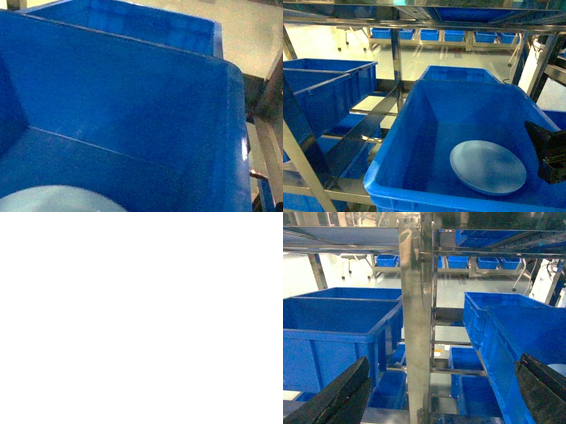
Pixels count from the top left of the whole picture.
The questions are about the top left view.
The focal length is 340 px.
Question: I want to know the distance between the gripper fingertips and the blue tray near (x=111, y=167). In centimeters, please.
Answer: ~35.9 cm

